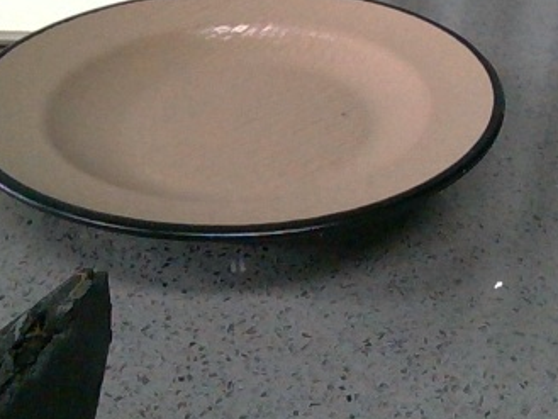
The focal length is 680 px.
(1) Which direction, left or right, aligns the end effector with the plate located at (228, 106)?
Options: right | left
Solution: left
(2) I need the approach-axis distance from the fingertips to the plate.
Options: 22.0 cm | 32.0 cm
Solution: 22.0 cm
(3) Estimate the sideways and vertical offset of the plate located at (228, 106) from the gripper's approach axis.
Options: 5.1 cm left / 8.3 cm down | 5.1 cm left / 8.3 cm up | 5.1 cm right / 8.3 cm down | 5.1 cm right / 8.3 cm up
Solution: 5.1 cm left / 8.3 cm down
